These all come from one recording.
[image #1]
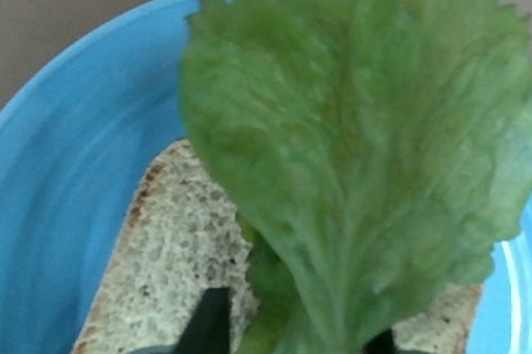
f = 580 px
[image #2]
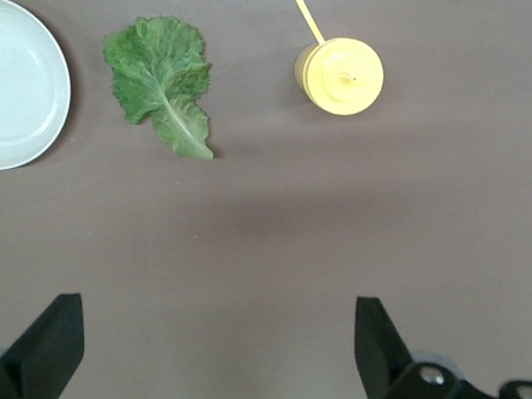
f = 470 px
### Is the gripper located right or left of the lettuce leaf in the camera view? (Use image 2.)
Right.

